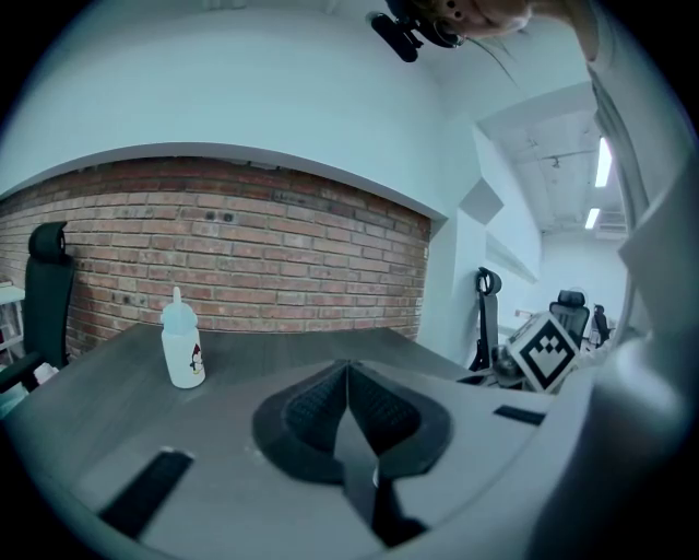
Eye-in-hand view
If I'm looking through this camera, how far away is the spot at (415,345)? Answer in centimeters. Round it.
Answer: 66 centimeters.
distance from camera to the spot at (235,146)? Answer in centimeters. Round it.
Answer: 39 centimeters.
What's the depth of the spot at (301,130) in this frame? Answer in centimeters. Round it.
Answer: 47 centimeters.
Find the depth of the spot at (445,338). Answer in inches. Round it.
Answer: 33 inches.
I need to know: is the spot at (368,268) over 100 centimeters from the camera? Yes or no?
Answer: No.
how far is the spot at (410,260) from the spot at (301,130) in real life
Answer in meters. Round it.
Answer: 0.82 meters.
